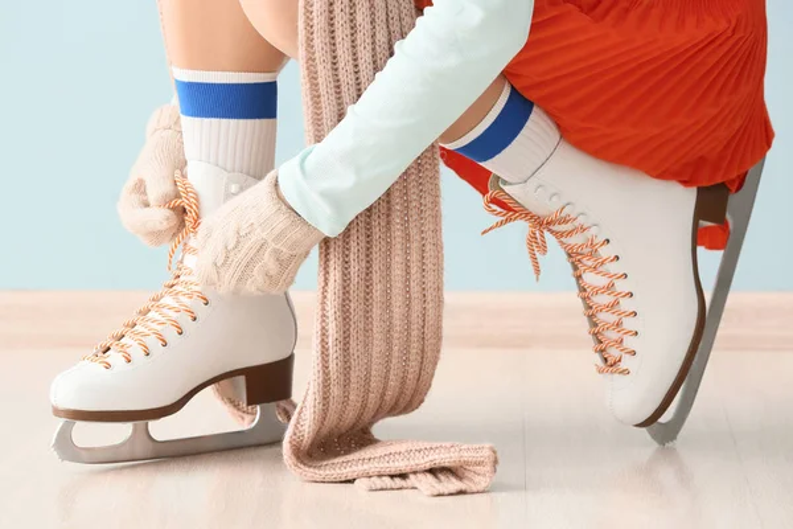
What is the longest dimension of the white ice skate near 633,270 (m)? 0.29 meters end to end.
Guess how far the skate blade holder near 714,310 is from the lens. Measure in m. That's 2.00 meters.
Length of the skate boot near 183,353 (longest side) (m)? Probably 0.32 meters.
How far apart, point to point, are the white ice skate near 633,270 and the skate boot near 183,353 (m)? Just about 0.45 meters.
Measure longest side of the skate blade holder near 714,310. Measure in m. around 0.31 meters
From the camera, how far is the skate boot near 183,353 (m)? 1.94 meters from the camera.
